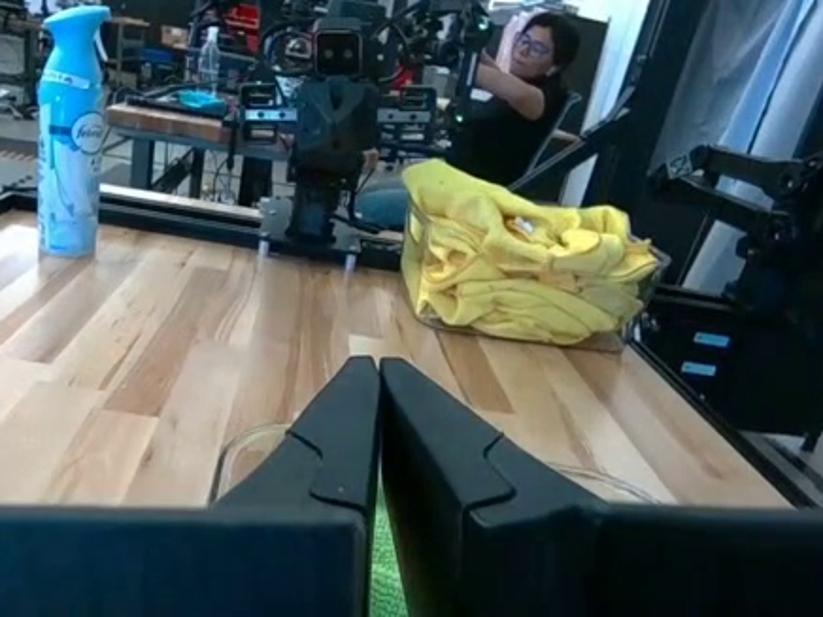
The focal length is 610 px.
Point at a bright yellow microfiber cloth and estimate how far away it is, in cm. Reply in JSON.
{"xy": [521, 268], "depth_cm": 60.2}
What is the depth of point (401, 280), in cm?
74.8
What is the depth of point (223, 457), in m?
0.379
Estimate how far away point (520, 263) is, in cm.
60.2
